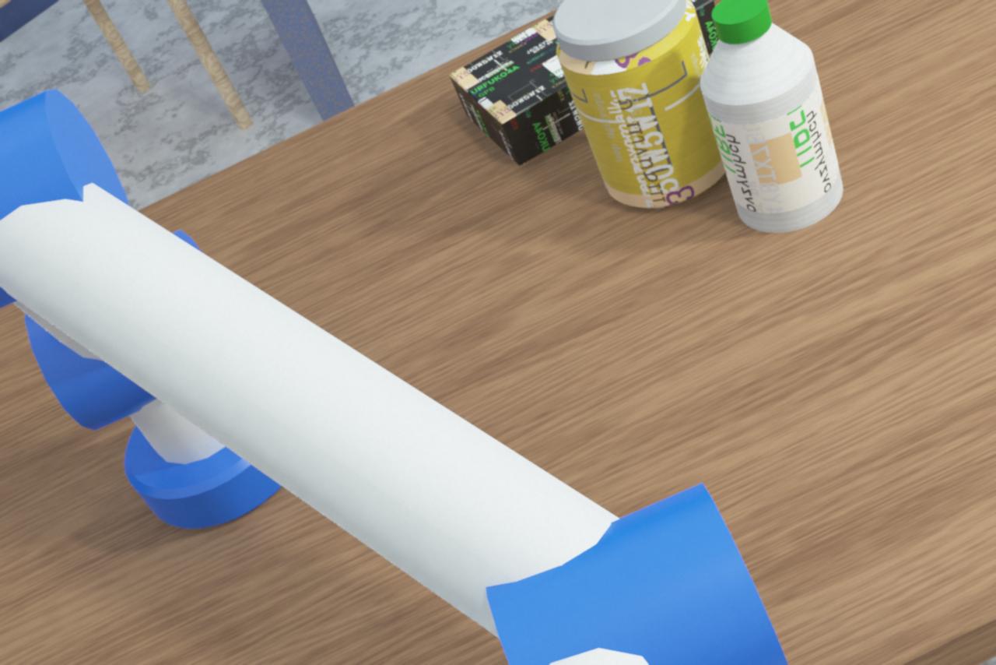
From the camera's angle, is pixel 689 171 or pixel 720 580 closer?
pixel 720 580

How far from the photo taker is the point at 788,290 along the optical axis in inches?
30.25

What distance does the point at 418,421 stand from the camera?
531mm

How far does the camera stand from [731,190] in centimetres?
84.9

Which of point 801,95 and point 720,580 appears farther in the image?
point 801,95

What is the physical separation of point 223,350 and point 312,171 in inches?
19.77

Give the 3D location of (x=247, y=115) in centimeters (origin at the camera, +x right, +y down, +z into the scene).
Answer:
(-45.4, -39.2, 249.4)

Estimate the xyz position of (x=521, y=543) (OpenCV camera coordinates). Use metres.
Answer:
(0.009, 0.076, 0.499)

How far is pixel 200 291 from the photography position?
0.57m

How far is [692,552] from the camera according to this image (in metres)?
0.48

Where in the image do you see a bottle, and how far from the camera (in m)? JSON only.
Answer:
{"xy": [769, 121], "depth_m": 0.752}

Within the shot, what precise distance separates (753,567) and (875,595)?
0.06 metres

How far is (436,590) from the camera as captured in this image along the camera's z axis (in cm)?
52.3

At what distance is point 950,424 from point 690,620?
25.1 cm

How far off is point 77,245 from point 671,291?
1.160 ft

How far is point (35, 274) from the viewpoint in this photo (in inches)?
23.28

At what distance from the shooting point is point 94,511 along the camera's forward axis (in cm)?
83.8

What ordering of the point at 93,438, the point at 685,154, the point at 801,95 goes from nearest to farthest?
1. the point at 801,95
2. the point at 685,154
3. the point at 93,438
